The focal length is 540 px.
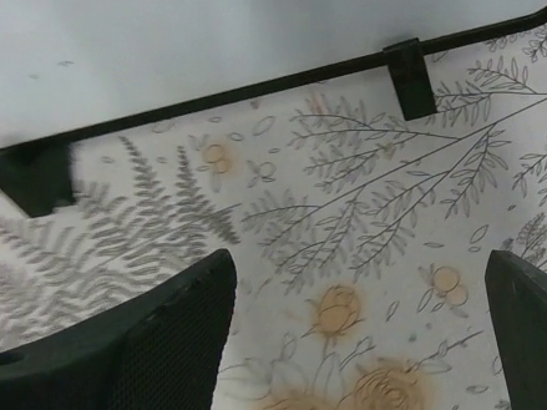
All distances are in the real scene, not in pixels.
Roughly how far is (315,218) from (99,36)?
101 mm

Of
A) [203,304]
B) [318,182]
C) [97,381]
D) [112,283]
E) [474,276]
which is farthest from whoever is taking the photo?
[112,283]

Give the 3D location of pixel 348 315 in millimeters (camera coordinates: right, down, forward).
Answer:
(30, 44, 212)

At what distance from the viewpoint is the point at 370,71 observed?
0.219 m

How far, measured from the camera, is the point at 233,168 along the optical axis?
0.763 feet

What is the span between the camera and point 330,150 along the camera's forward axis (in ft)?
0.724

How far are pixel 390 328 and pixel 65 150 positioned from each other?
161mm

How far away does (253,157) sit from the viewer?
0.756 feet

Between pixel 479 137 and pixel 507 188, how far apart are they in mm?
23

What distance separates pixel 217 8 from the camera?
17.9 cm

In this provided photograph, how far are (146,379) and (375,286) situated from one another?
5.09 inches

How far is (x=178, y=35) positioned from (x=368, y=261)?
0.354 ft

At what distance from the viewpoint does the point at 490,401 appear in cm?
19.4

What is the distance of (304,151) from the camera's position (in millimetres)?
224

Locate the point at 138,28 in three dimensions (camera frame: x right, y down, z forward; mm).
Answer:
(-44, -59, 187)

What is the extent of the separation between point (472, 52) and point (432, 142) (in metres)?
0.040

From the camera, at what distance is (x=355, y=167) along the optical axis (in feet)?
0.712

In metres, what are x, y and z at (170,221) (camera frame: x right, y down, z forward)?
(-0.042, 0.007, 0.239)

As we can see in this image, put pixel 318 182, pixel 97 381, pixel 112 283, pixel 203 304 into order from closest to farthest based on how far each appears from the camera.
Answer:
pixel 97 381 < pixel 203 304 < pixel 318 182 < pixel 112 283

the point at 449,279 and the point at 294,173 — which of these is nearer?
the point at 449,279

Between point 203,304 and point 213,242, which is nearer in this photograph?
point 203,304

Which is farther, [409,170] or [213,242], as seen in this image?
[213,242]

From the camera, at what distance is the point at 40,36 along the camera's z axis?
193mm
